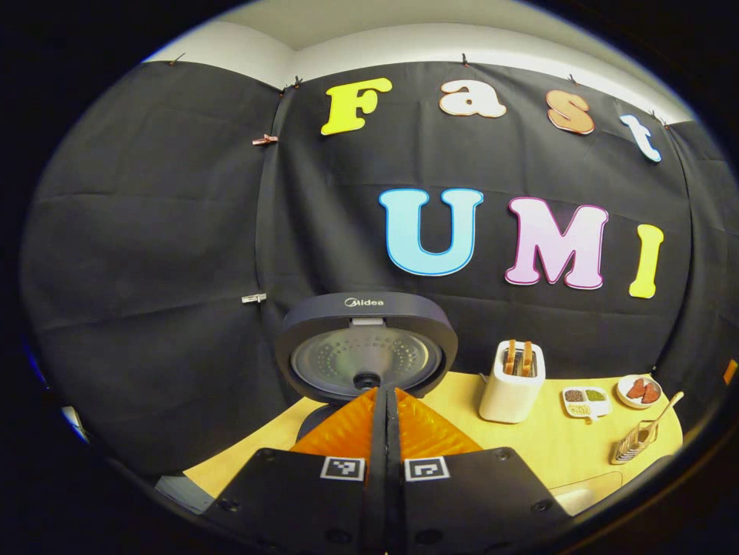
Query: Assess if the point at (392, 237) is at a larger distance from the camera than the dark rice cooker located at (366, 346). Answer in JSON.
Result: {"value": true}
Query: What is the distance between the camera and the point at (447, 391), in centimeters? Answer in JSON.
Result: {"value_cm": 64.2}
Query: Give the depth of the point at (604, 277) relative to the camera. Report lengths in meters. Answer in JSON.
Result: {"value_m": 0.540}
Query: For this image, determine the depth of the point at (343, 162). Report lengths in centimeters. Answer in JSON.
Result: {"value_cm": 85.0}
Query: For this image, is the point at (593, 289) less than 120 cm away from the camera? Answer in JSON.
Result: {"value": true}
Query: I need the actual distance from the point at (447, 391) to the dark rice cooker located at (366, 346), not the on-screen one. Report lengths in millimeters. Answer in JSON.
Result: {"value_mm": 492}
